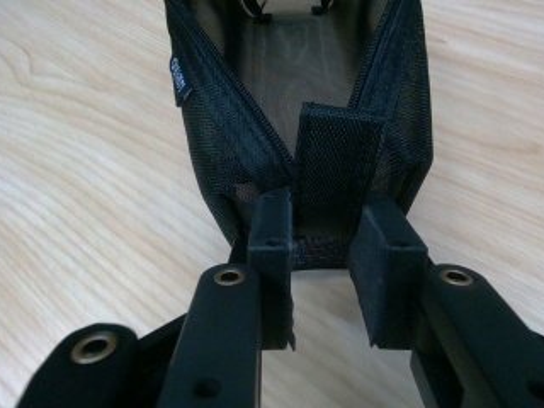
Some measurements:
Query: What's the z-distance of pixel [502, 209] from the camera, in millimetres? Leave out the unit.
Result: 157
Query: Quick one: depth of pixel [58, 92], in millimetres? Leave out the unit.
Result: 236
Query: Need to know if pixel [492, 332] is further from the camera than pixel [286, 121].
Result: no
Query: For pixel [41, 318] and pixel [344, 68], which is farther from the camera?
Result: pixel [344, 68]
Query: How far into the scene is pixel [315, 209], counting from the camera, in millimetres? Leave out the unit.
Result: 92
